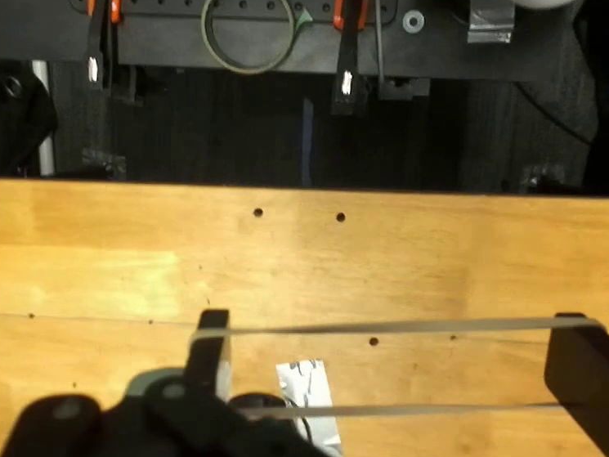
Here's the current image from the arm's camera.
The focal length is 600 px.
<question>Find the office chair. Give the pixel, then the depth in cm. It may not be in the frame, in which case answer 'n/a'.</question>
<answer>n/a</answer>
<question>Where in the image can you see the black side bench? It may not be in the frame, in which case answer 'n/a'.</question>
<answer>(161, 35)</answer>
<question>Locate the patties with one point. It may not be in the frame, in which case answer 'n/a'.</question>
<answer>n/a</answer>
